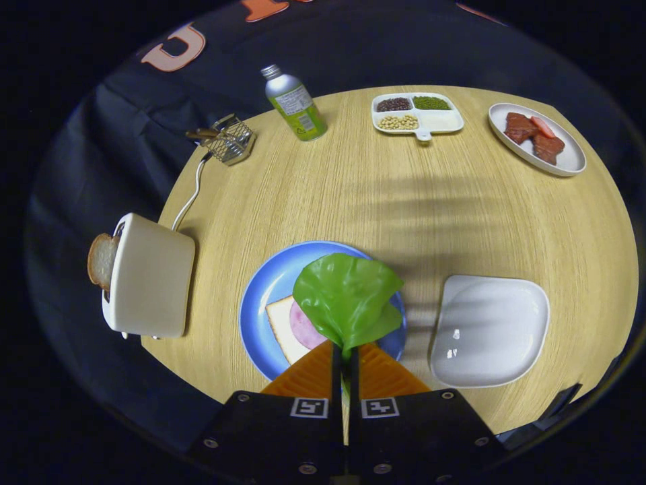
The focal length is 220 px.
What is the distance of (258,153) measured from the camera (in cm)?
44.3

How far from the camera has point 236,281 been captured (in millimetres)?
330

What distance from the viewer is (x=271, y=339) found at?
10.28 inches

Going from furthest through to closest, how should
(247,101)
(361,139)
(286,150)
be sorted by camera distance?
1. (247,101)
2. (286,150)
3. (361,139)

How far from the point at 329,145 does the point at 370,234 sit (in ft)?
0.715

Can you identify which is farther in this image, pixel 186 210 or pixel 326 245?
pixel 186 210

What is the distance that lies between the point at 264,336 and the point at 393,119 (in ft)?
1.458

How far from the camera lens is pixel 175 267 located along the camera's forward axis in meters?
0.337

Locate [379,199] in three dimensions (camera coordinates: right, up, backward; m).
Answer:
(0.076, 0.068, -0.286)

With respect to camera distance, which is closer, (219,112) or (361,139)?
(361,139)

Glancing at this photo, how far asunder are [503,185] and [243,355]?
1.537ft

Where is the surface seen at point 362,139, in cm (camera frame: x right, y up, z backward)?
(6.3, 20.5, -34.1)

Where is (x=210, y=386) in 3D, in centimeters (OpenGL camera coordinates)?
(-22.1, -30.0, -28.4)

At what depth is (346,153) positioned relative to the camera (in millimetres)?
340

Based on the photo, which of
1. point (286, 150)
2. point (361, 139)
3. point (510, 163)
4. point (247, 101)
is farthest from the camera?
point (247, 101)

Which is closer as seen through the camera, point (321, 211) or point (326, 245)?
point (326, 245)

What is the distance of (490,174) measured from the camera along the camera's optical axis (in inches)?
8.98

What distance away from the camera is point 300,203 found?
337mm

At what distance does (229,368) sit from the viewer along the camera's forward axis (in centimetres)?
28.2

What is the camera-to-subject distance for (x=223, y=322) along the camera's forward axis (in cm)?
31.5

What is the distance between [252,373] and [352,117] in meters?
0.552

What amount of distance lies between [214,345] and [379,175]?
0.410m

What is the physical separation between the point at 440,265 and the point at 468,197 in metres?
0.112
